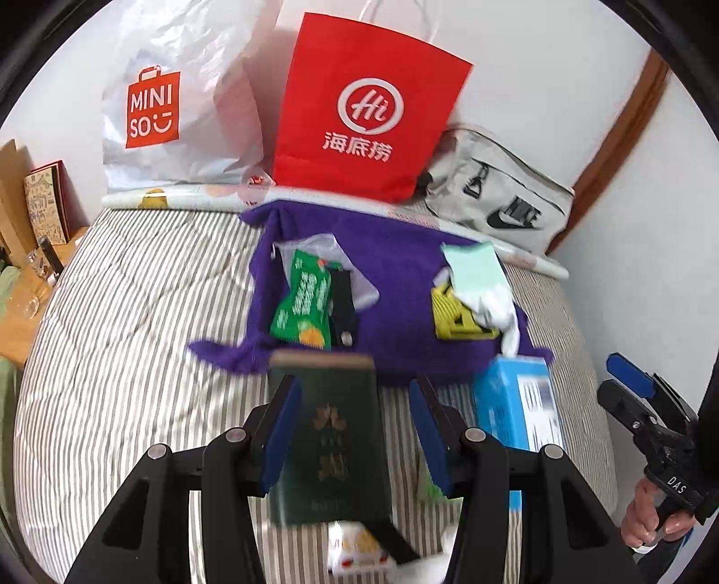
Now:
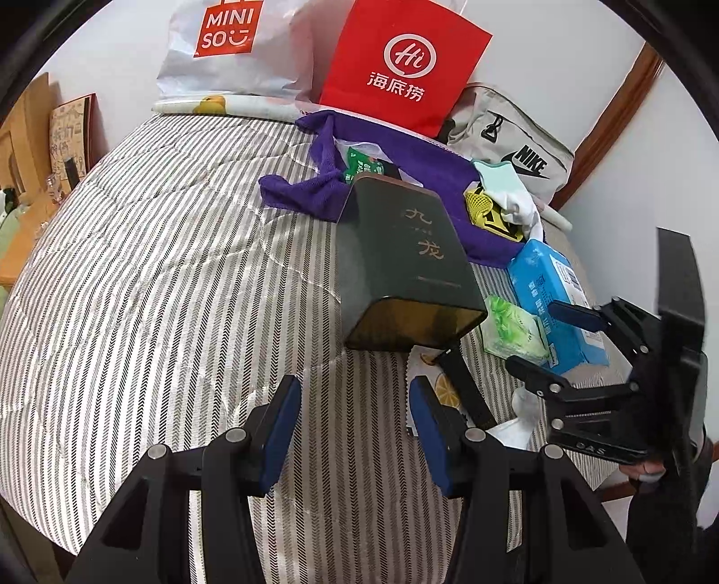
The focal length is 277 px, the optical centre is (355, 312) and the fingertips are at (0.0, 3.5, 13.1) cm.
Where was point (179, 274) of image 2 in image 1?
[138, 447]
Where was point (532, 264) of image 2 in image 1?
[495, 390]
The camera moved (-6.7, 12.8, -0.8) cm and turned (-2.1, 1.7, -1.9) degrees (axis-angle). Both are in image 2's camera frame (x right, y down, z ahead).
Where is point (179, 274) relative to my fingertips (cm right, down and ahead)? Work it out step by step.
In image 1: (138, 447)
Lens distortion: too large to triangulate
Estimated depth: about 16.8 cm
Right of the camera: about -12.5 cm
Down from the camera: about -2.7 cm
From the fingertips = (right, down, depth) - fingertips = (-12.5, -2.7, 16.8) - (0.0, 3.5, 13.1) = (-12.5, -6.2, 3.7) cm
Between the fingers? no
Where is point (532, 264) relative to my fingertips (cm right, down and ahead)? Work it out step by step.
In image 1: (495, 390)
Lens distortion: too large to triangulate
Estimated depth: about 26.2 cm
Right of the camera: about 20.0 cm
Down from the camera: about -5.4 cm
From the fingertips = (right, down, depth) - fingertips = (20.0, -5.4, 26.2) - (0.0, 3.5, 13.1) = (20.0, -8.9, 13.1) cm
Between the fingers? no
